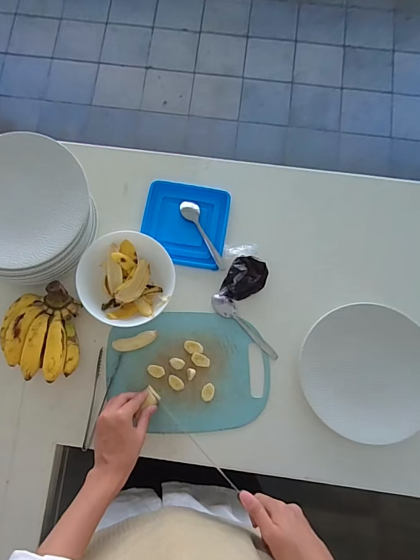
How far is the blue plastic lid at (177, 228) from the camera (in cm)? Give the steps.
Edge pixels: (142, 218), (226, 231)
True size across the view ~ 14.1 cm
Apparent size = sqrt((226 - 142)**2 + (231 - 218)**2) = 85 px
Focal length ~ 360 px
Distance = focal length * true size / apparent size = 360 * 14.1 / 85 = 59.7 cm
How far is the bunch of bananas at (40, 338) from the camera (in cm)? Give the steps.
Edge pixels: (51, 282), (50, 383)
True size across the view ~ 15.1 cm
Apparent size = sqrt((51 - 50)**2 + (383 - 282)**2) = 101 px
Distance = focal length * true size / apparent size = 360 * 15.1 / 101 = 53.8 cm
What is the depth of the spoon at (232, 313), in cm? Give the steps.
Edge pixels: (211, 298), (277, 354)
True size across the view ~ 13.7 cm
Apparent size = sqrt((277 - 211)**2 + (354 - 298)**2) = 87 px
Distance = focal length * true size / apparent size = 360 * 13.7 / 87 = 56.7 cm
